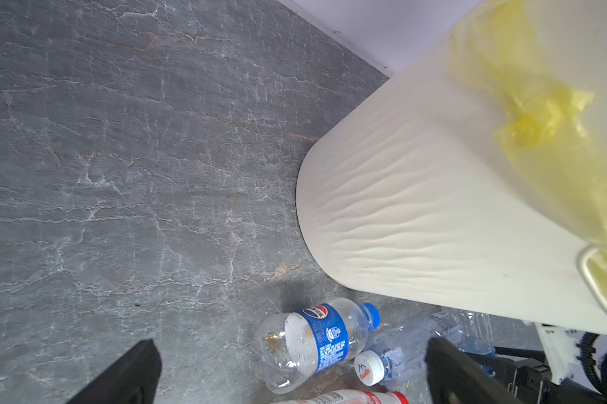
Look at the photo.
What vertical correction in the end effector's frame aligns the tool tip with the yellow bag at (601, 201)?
up 41 mm
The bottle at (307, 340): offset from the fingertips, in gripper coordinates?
right 21 mm, then down 134 mm, then forward 112 mm
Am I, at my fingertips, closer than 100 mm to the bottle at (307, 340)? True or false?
false
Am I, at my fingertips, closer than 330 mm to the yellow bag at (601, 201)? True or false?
true
